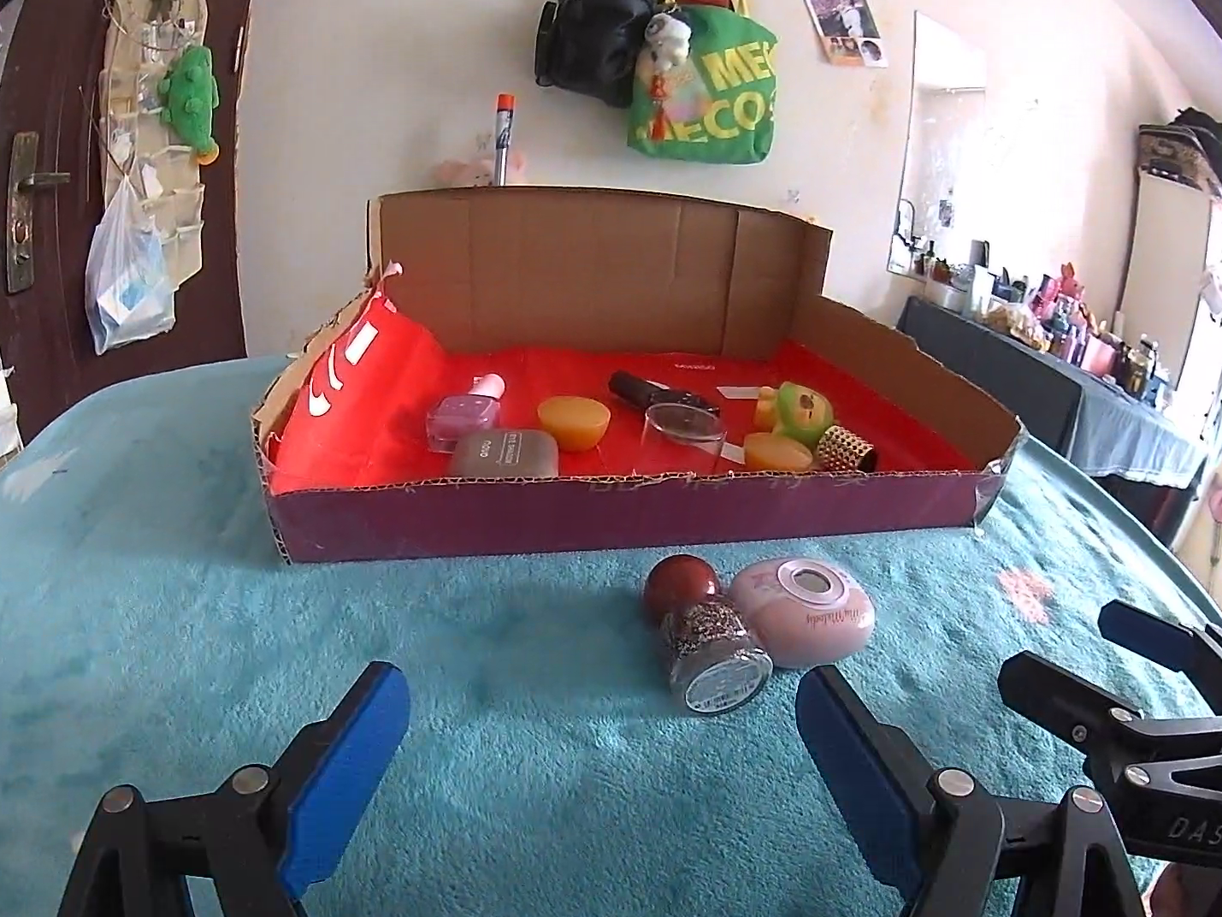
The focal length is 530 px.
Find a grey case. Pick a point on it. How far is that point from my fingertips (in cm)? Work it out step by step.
Where the fingertips would meet: pixel (598, 663), depth ≈ 13.1 cm
Grey case: pixel (506, 455), depth ≈ 22.7 cm
Forward = object depth - fingertip depth = 22.7 - 13.1 = 9.6 cm
Right of the fingertips ≈ -4.0 cm
Down from the fingertips ≈ -6.5 cm
Straight-line distance = sqrt(forward^2 + right^2 + down^2) = sqrt(9.6^2 + (-4.0)^2 + (-6.5)^2) = 12.3 cm
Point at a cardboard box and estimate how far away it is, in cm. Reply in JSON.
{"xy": [622, 519], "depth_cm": 19.8}
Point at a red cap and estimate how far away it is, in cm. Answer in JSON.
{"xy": [681, 584], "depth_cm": 16.8}
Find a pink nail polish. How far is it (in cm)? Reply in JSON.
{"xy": [468, 412], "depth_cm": 26.0}
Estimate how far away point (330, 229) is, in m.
1.02
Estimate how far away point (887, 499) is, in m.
0.22
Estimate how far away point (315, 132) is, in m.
0.86
